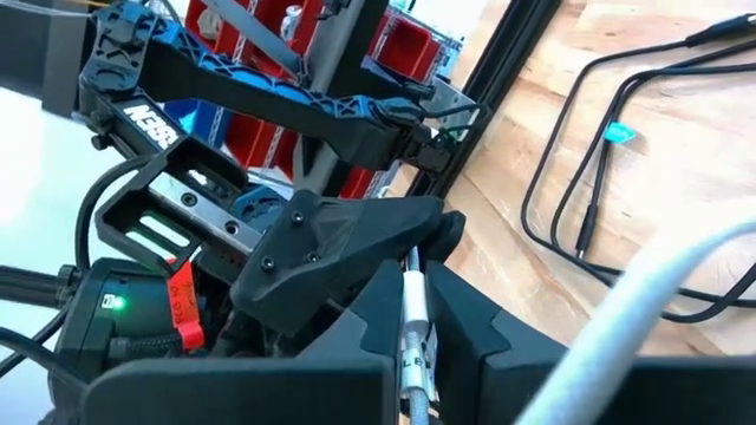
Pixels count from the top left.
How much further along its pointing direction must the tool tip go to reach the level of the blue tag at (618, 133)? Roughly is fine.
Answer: Roughly 198 mm.
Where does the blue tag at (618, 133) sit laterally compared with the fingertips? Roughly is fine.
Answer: 172 mm to the right or so.
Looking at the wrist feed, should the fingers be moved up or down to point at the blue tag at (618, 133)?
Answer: Up, in the image.
